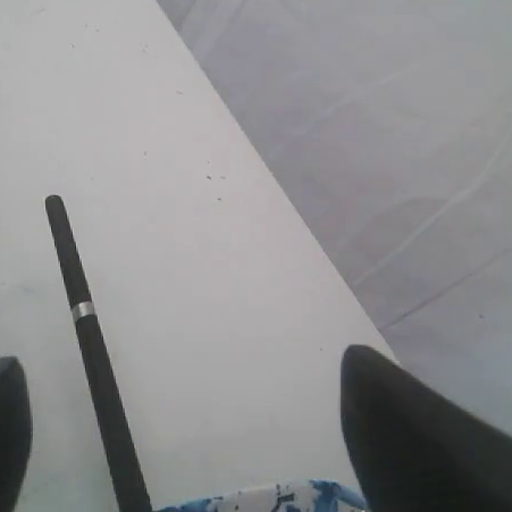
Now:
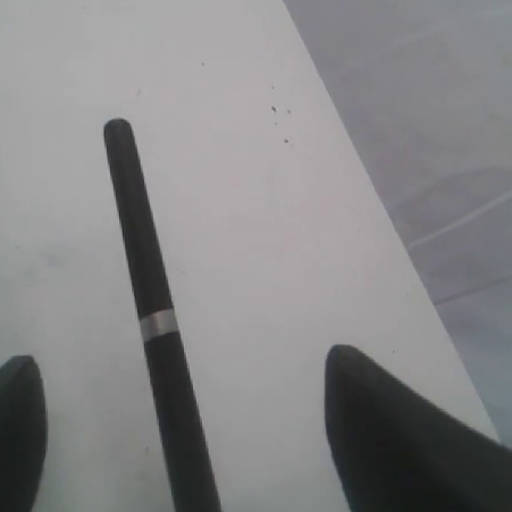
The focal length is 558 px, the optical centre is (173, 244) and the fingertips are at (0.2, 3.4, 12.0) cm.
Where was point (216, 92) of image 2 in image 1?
[155, 170]
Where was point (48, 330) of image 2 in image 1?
[27, 341]
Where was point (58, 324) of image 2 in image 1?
[35, 337]
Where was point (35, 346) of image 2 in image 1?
[18, 351]
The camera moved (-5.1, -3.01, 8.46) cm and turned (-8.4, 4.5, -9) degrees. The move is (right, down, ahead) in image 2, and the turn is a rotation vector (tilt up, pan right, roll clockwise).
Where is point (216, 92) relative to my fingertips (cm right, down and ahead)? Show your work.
In image 1: (155, 170)
Lens distortion: small
With the camera's turn undone = (155, 170) rotated by (8.4, -4.5, 9) degrees = (129, 79)
Disparity in x = 129 − 216 = -87 px
Pixels from centre = 129 − 173 = -44 px
Depth = (focal length × move right − pixels from centre × move ahead) / disparity = (558 × (-5.1) − (-44) × 8.46) / (-87) = (-2845.8 − (-372.24)) / (-87) = -2473.56 / (-87) = 28.4 cm
Right of the camera = (x − centre x) × depth / focal length = (216 − 173) × 28.4 / 558 = 2.2 cm
Down from the camera = (y − centre y) × depth / focal length = (92 − 244) × 28.4 / 558 = -7.7 cm
Offset = (right, down, depth) − fingertips = (2.2, -7.7, 28.4) − (0.2, 3.4, 12.0) = (2.0, -11.1, 16.4) cm
Between the fingers? no
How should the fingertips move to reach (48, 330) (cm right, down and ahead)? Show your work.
In image 1: (27, 341)
Lens distortion: small
With the camera's turn undone = (27, 341) rotated by (8.4, -4.5, 9) degrees = (-26, 232)
Disparity in y = 232 − 330 = -98 px
Pixels from centre = 232 − 244 = -12 px
Depth = (focal length × move down − pixels from centre × move ahead) / disparity = (558 × (-3.01) − (-12) × 8.46) / (-98) = (-1679.58 − (-101.52)) / (-98) = -1578.06 / (-98) = 16.1 cm
Right of the camera = (x − centre x) × depth / focal length = (48 − 173) × 16.1 / 558 = -3.6 cm
Down from the camera = (y − centre y) × depth / focal length = (330 − 244) × 16.1 / 558 = 2.5 cm
Offset = (right, down, depth) − fingertips = (-3.6, 2.5, 16.1) − (0.2, 3.4, 12.0) = (-3.8, -0.9, 4.1) cm
Between the fingers? no
